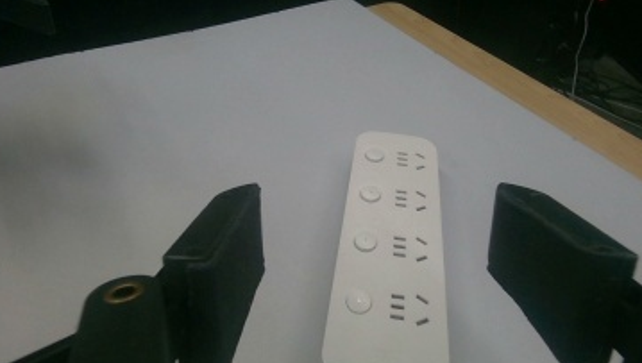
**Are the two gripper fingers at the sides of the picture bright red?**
No, the gripper fingers are black or very dark.

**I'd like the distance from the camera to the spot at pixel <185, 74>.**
44.3 cm.

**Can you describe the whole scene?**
A white power strip lies on a plain, pale surface, with a dark gripper finger on either side of the view. A light wooden edge runs along the upper right. Beyond it the background is dark, with some cables visible in the top right corner.

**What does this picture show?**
A white power strip with round buttons and sockets lies on a pale surface between two dark gripper fingers.

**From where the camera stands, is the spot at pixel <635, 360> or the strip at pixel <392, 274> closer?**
The spot at pixel <635, 360> is the nearer one.

